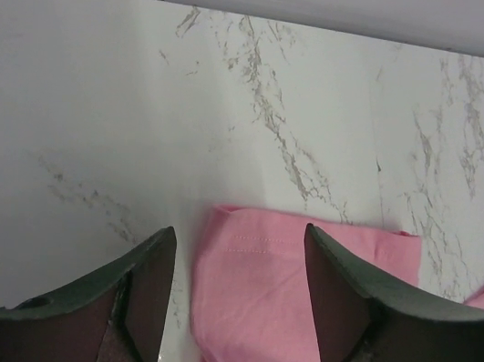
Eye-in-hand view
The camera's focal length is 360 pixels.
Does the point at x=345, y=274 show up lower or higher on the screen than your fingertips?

lower

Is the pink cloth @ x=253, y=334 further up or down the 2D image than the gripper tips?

down

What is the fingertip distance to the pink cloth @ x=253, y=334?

6.7 centimetres

